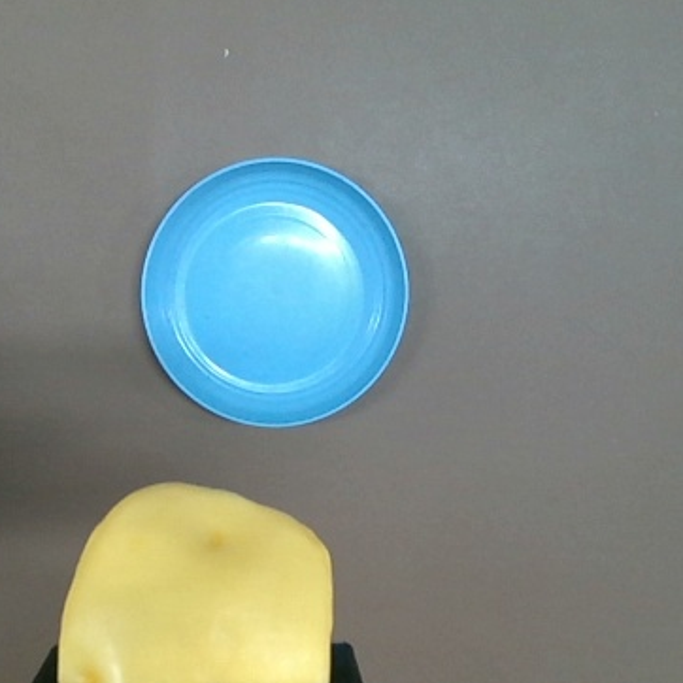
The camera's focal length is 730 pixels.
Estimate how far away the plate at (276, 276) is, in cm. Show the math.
Physical size ≈ 19.7 cm
Edge pixels: (275, 159), (275, 425)
Apparent size = 425 - 159 = 266 px
Distance from the camera = focal length × physical size / apparent size = 730 × 19.7 / 266 = 54.1 cm
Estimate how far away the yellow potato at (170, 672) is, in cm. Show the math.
Physical size ≈ 4.8 cm
Edge pixels: (59, 672), (329, 672)
Apparent size = 329 - 59 = 270 px
Distance from the camera = focal length × physical size / apparent size = 730 × 4.8 / 270 = 13.0 cm
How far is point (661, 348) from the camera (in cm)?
56.1
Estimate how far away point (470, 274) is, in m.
0.554
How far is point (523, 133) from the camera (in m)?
0.532
